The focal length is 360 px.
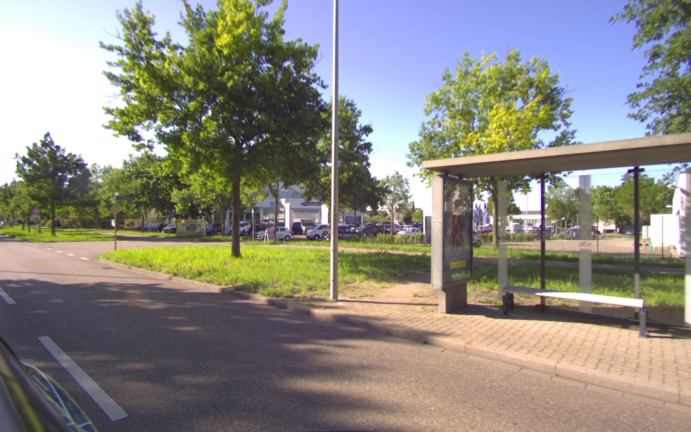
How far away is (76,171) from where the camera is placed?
40043 millimetres

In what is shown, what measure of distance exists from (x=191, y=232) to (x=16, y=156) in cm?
1904

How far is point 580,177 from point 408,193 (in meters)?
30.6

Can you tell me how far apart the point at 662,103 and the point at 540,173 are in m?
3.02

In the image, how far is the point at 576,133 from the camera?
50.3ft

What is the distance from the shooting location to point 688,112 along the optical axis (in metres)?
6.75

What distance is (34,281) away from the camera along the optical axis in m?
9.67

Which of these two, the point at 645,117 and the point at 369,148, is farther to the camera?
the point at 369,148

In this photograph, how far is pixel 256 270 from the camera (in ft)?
35.1

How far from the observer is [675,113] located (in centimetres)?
691

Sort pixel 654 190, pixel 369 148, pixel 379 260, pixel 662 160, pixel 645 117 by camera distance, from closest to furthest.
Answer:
pixel 662 160 → pixel 645 117 → pixel 379 260 → pixel 369 148 → pixel 654 190

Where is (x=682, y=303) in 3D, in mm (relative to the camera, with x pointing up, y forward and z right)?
(-1521, 6349, 6062)

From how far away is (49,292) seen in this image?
8.08 meters

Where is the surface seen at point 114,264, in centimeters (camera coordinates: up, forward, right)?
(-186, 1378, -866)

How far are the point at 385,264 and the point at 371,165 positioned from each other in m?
14.2

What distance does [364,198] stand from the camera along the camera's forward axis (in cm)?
2475

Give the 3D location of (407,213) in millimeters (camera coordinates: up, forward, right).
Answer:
(108, 34280, 6445)

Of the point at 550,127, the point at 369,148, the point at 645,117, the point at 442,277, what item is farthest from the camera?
the point at 369,148

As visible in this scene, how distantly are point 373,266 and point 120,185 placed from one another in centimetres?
4945

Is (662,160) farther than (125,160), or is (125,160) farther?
(125,160)

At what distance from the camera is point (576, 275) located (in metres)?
9.53

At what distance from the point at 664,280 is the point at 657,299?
3308 mm
